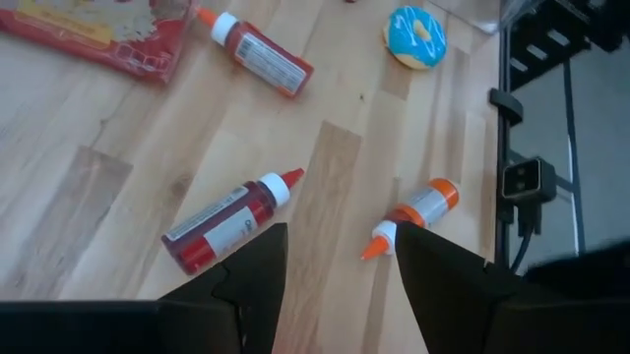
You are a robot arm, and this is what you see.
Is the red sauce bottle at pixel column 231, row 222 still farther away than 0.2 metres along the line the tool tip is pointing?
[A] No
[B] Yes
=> A
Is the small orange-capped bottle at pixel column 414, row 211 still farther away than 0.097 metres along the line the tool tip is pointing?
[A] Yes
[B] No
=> A
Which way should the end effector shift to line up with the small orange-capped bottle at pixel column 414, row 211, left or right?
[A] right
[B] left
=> A
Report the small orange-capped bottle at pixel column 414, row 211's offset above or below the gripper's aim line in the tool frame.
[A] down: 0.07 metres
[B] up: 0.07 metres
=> A
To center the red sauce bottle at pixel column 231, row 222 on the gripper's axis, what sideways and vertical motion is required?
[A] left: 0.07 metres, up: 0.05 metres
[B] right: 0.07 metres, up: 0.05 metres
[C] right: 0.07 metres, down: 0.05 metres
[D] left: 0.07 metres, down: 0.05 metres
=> D
